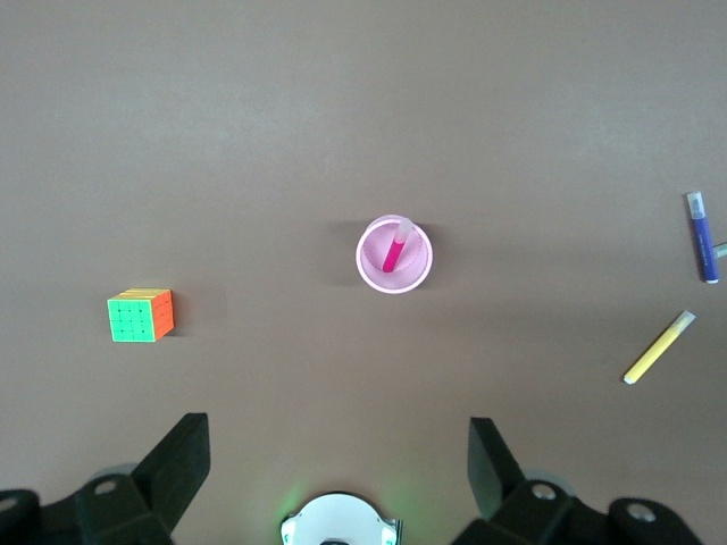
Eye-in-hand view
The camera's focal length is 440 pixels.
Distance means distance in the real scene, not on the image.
Q1. Distance between the point at 98,296 and the point at 21,55 please
Answer in a sentence.
A1. The distance of the point at 98,296 from the point at 21,55 is about 33.3 cm.

Q2. Quick one: depth of the pink marker seen at 393,246? Answer in a sentence.
A2. The scene depth at the pink marker seen at 393,246 is 54.4 cm.

Q3. Along the viewing direction, how far away is the point at 315,388? Answer in a sentence.
A3. The point at 315,388 has a depth from the camera of 67.0 cm.

Q4. Let me know the depth of the point at 138,142. Answer in a sentence.
A4. The scene depth at the point at 138,142 is 59.5 cm.

Q5. Please report the distance between the lens and the point at 98,296. Answer in a sentence.
A5. The depth of the point at 98,296 is 64.6 cm.

Q6. Of the point at 42,468 and the point at 514,176, which has the smaller depth? Answer in a sentence.
A6. The nearer to the camera, of the point at 42,468 and the point at 514,176, is the point at 514,176.

